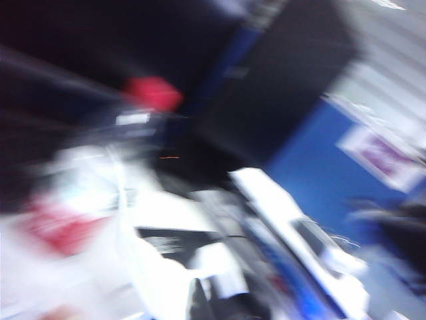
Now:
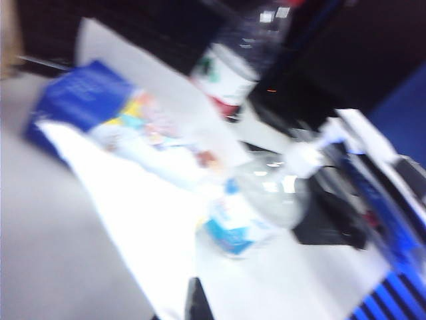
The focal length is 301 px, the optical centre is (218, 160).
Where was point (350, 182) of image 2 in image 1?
[257, 246]
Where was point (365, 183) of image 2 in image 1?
[270, 247]
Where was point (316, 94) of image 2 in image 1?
[218, 157]
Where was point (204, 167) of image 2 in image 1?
out of view
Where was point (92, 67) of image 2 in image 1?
out of view
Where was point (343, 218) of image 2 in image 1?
[250, 296]
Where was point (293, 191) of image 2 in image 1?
out of view
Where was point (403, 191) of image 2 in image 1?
[304, 253]
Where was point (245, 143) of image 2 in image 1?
[140, 230]
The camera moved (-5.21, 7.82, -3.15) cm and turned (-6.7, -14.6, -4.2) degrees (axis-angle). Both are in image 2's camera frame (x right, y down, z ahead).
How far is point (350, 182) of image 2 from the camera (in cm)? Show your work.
Match in image 1: (257, 246)
Lens distortion: small
With the camera's turn undone = (257, 246) rotated by (6.7, 14.6, 4.2) degrees = (332, 219)
Parallax in y = 219 − 182 = 37 px
Pixels from centre = 219 − 160 = 59 px
Depth = (focal length × move down − pixels from centre × move ahead) / parallax = (301 × 7.82 − 59 × (-3.15)) / 37 = (2353.82 − (-185.85)) / 37 = 2539.67 / 37 = 68.6 cm
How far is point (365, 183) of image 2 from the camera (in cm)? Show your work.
Match in image 1: (270, 247)
Lens distortion: small
With the camera's turn undone = (270, 247) rotated by (6.7, 14.6, 4.2) degrees = (346, 222)
Parallax in y = 222 − 183 = 39 px
Pixels from centre = 222 − 160 = 62 px
Depth = (focal length × move down − pixels from centre × move ahead) / parallax = (301 × 7.82 − 62 × (-3.15)) / 39 = (2353.82 − (-195.3)) / 39 = 2549.12 / 39 = 65.4 cm
